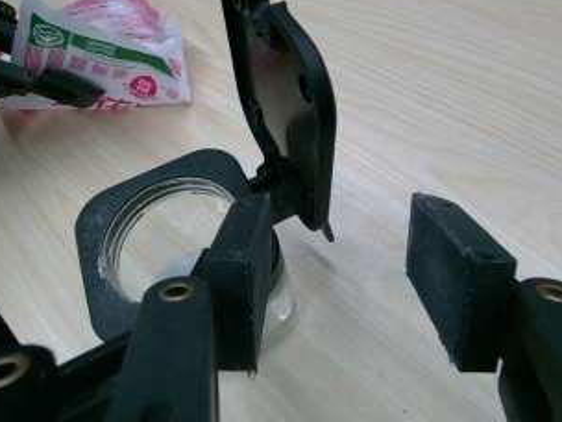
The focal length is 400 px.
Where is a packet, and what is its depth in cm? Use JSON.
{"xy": [109, 39], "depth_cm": 26.6}
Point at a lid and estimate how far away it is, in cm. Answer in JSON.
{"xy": [283, 84], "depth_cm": 11.2}
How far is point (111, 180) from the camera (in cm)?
28.1
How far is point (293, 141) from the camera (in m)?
0.13
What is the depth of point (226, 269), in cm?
7.4
